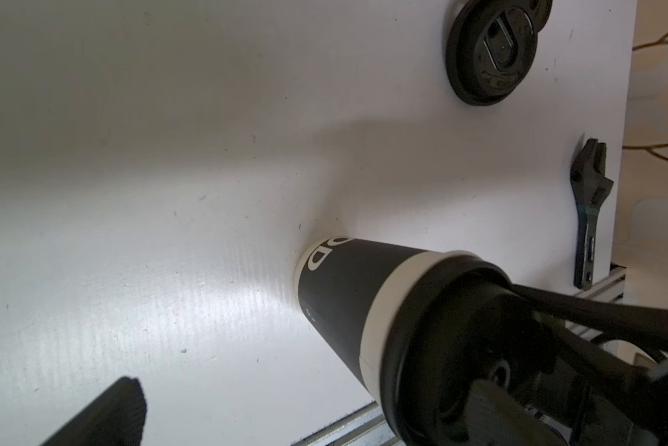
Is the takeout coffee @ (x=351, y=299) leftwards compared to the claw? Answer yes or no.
No.
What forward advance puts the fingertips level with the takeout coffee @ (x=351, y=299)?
Roughly 7.8 cm.
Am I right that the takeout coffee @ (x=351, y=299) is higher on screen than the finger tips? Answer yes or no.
Yes.
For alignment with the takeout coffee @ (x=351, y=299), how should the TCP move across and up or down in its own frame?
2.6 cm to the right, 3.2 cm down.
